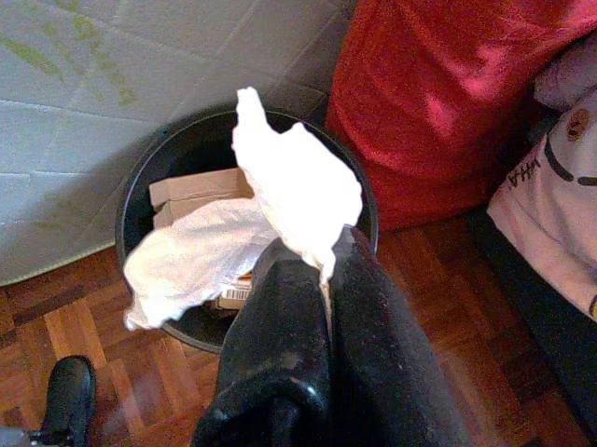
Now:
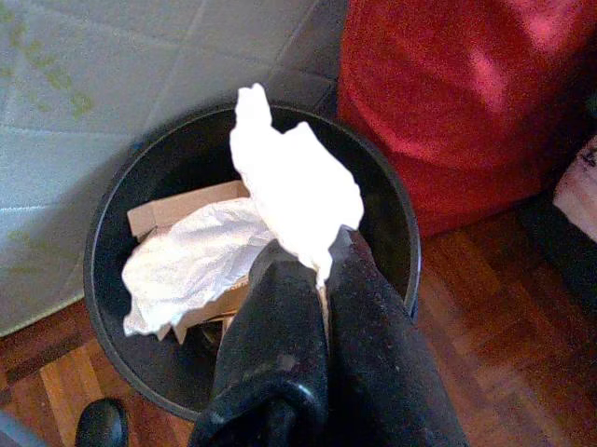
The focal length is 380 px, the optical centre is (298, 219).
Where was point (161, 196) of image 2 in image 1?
[177, 174]
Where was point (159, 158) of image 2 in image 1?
[179, 144]
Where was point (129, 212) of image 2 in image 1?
[150, 185]
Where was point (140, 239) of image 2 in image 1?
[156, 209]
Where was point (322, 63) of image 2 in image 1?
[317, 79]
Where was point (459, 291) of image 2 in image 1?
[412, 277]
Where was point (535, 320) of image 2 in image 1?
[470, 306]
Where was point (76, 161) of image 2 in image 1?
[111, 140]
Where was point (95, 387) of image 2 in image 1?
[93, 334]
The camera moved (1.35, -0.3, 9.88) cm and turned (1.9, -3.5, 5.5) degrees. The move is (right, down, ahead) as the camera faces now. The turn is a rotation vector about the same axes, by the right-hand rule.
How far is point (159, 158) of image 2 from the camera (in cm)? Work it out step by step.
In image 1: (179, 144)
Lens distortion: small
Corrected for the turn = (179, 144) rotated by (-1.9, 3.5, -5.5) degrees = (199, 169)
Disparity in x = 199 - 159 = 40 px
Pixels from centre = 199 - 298 = -99 px
Depth = (focal length * move right - pixels from centre * move ahead) / disparity = (380 * 1.35 - (-99) * 9.88) / 40 = (513 - (-978.12)) / 40 = 1491.12 / 40 = 37.3 cm
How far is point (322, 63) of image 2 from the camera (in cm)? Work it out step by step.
In image 1: (317, 79)
Lens distortion: small
Corrected for the turn = (317, 79) rotated by (-1.9, 3.5, -5.5) degrees = (327, 90)
Disparity in y = 90 - 63 = 27 px
Pixels from centre = 90 - 219 = -129 px
Depth = (focal length * move down - pixels from centre * move ahead) / disparity = (380 * (-0.3) - (-129) * 9.88) / 27 = (-114 - (-1274.52)) / 27 = 1160.52 / 27 = 43.0 cm
